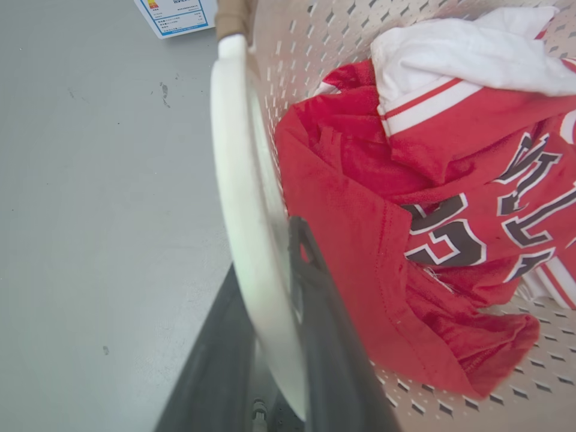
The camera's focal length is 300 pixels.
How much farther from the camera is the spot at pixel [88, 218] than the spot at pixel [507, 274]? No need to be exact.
approx. 0.09 m
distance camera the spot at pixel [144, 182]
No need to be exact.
approx. 0.28 m
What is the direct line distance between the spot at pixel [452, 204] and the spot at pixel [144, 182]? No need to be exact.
approx. 0.26 m
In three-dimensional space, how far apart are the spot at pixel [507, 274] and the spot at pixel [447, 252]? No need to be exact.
approx. 0.04 m
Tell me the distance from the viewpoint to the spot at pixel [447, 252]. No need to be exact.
approx. 0.19 m
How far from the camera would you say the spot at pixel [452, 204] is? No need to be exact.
approx. 0.18 m
